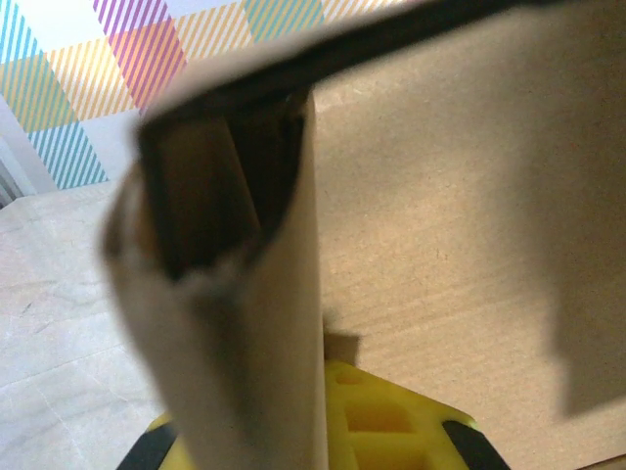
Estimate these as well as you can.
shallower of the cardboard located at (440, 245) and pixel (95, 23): the cardboard located at (440, 245)
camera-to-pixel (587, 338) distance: 10.1 cm
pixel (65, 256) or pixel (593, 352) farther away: pixel (65, 256)
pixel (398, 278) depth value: 8.8 cm
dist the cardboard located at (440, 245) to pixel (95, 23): 53.1 cm
